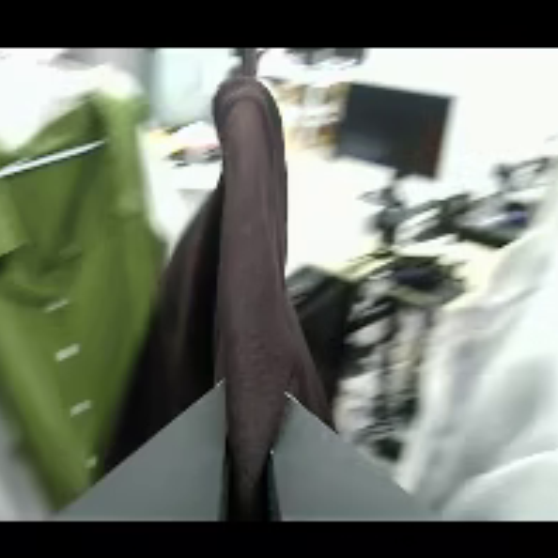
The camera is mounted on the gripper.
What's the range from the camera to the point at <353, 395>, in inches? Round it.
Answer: 86in
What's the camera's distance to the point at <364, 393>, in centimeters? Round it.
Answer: 217cm
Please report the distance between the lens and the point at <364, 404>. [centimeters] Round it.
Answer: 217cm
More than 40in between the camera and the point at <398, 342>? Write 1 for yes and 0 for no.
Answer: 1
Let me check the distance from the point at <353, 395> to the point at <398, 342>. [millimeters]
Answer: 240mm
